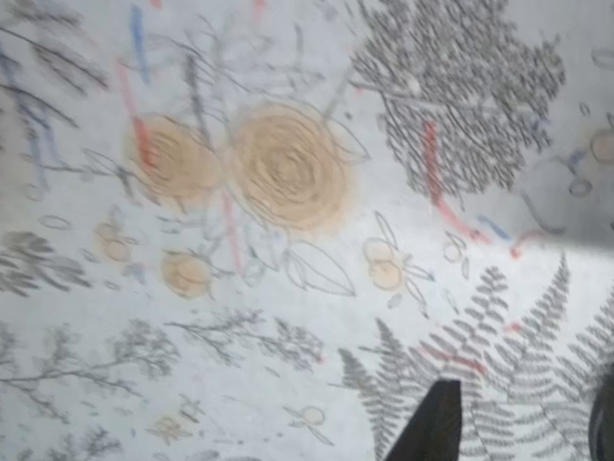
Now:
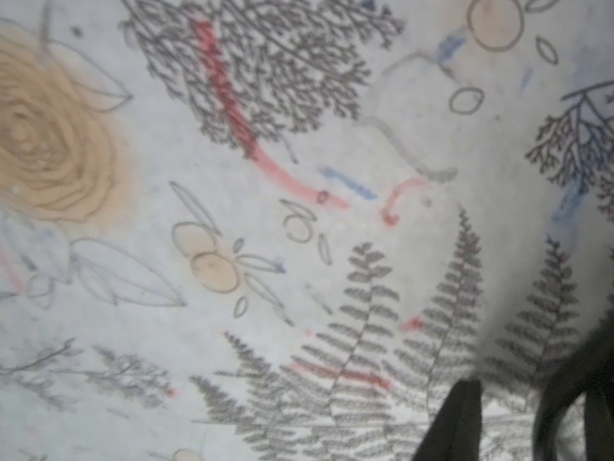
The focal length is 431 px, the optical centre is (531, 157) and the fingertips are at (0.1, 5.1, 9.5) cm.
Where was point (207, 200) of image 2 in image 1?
[396, 226]
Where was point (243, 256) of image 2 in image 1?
[408, 266]
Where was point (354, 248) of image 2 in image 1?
[486, 269]
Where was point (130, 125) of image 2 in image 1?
[361, 174]
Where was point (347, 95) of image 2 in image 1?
[508, 175]
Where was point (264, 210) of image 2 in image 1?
[433, 237]
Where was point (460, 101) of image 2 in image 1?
[576, 188]
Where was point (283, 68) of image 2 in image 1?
[472, 154]
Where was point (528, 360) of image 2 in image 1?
[587, 362]
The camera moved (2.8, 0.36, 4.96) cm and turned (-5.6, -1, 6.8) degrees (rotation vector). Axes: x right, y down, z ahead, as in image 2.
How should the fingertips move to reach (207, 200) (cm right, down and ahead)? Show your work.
In image 1: (396, 226)
Lens distortion: small
Corrected for the turn = (396, 226) rotated by (5.6, 1, -6.8) degrees = (412, 198)
Shift in x = 412 - 207 = 205 px
Pixels from centre = 412 - 531 = -119 px
Depth = (focal length * move right - pixels from centre * move ahead) / shift = (431 * 2.8 - (-119) * 4.96) / 205 = (1206.8 - (-590.24)) / 205 = 1797.04 / 205 = 8.8 cm
Right of the camera = (x - centre x) * depth / focal length = (207 - 531) * 8.8 / 431 = -6.6 cm
Down from the camera = (y - centre y) * depth / focal length = (200 - 157) * 8.8 / 431 = 0.9 cm
From the fingertips = (right, down, depth) - fingertips = (-6.6, 0.9, 8.8) - (0.1, 5.1, 9.5) = (-6.7, -4.2, -0.7) cm
Between the fingers? no
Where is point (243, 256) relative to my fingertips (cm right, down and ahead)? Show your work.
In image 1: (408, 266)
Lens distortion: small
Corrected for the turn = (408, 266) rotated by (5.6, 1, -6.8) degrees = (430, 235)
Shift in x = 430 - 243 = 187 px
Pixels from centre = 430 - 531 = -101 px
Depth = (focal length * move right - pixels from centre * move ahead) / shift = (431 * 2.8 - (-101) * 4.96) / 187 = (1206.8 - (-500.96)) / 187 = 1707.76 / 187 = 9.1 cm
Right of the camera = (x - centre x) * depth / focal length = (243 - 531) * 9.1 / 431 = -6.1 cm
Down from the camera = (y - centre y) * depth / focal length = (256 - 157) * 9.1 / 431 = 2.1 cm
From the fingertips = (right, down, depth) - fingertips = (-6.1, 2.1, 9.1) - (0.1, 5.1, 9.5) = (-6.2, -3.0, -0.4) cm
Between the fingers? no
